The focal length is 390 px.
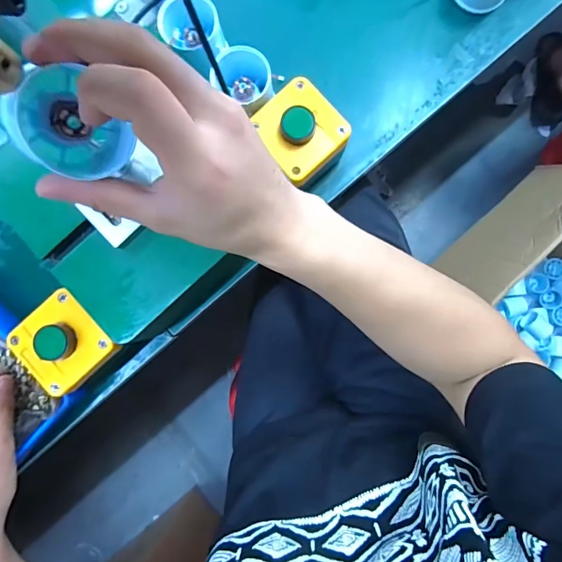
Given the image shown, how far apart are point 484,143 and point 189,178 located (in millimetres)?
1096

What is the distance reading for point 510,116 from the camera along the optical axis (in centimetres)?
104.7

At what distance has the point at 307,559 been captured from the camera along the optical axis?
33.8cm

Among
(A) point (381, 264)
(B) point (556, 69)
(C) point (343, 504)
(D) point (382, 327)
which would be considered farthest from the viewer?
(B) point (556, 69)

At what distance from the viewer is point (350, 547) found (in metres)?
0.344

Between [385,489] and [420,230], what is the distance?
0.811 m

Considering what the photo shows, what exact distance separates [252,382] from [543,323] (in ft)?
2.584

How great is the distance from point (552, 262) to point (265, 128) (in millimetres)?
964

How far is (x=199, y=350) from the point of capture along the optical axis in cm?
109.6

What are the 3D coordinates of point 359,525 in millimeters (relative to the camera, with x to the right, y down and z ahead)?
(73, 225, 358)

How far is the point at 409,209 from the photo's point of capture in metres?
1.090

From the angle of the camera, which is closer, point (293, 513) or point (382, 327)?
point (382, 327)

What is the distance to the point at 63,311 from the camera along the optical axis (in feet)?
1.085

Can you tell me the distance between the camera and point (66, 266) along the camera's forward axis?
0.327 metres

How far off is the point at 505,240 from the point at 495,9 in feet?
1.378

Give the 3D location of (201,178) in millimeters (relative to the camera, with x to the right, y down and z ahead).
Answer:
(-37, -48, 187)

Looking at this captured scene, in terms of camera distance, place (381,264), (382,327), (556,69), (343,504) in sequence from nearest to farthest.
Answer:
(381,264) → (382,327) → (343,504) → (556,69)

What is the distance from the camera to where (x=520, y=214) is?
28.45 inches

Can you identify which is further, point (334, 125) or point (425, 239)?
point (425, 239)

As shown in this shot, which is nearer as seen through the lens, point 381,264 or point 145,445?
point 381,264

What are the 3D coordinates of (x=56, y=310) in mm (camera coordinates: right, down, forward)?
(-184, 24, 330)

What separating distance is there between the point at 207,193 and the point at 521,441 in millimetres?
254

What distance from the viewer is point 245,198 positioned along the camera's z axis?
210mm
